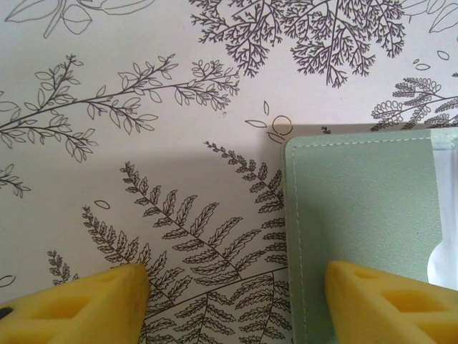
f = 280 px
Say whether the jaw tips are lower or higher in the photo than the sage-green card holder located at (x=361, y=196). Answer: lower
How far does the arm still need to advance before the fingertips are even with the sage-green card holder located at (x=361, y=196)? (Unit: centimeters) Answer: 1.4
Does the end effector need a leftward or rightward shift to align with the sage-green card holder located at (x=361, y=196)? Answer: right
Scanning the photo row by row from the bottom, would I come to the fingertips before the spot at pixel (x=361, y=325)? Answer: no
